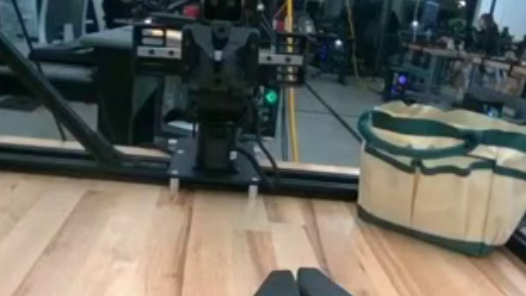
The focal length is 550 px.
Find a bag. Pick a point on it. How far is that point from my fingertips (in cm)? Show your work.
Where the fingertips would meet: at (295, 292), depth: about 10.9 cm
Bag: at (448, 172), depth: about 60.5 cm
Ahead = object depth - fingertip depth = 60.5 - 10.9 = 49.6 cm
Right of the fingertips: about 21.7 cm
Down from the fingertips: about -4.8 cm
Distance = sqrt(ahead^2 + right^2 + down^2) = sqrt(49.6^2 + 21.7^2 + (-4.8)^2) = 54.4 cm
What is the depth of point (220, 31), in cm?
56.7
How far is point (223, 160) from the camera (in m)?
0.762
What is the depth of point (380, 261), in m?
0.598
